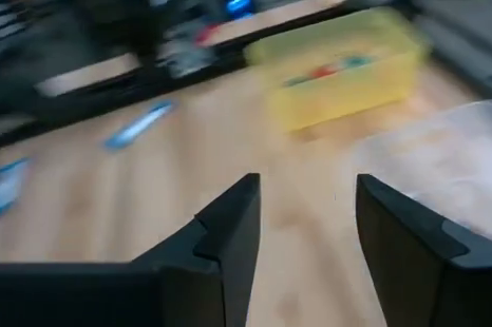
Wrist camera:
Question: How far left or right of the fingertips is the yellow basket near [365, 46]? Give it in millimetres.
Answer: right: 107 mm

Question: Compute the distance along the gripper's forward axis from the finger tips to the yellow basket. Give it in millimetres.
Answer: 412 mm

